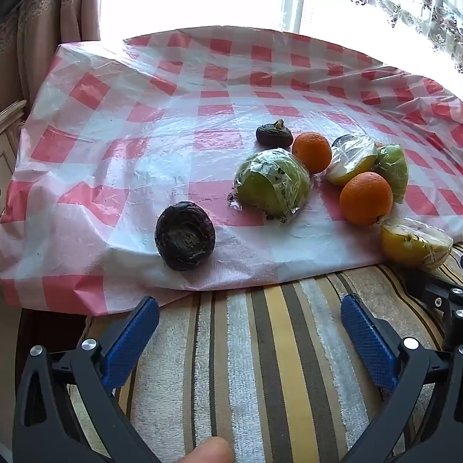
measured depth of the striped cushion at pixel (262, 368) ... 9 cm
more distant: the dark wrinkled fruit at pixel (185, 235) or the green fruit at pixel (390, 164) ... The green fruit
the dark wrinkled fruit at pixel (185, 235) width (real) ... 4 cm
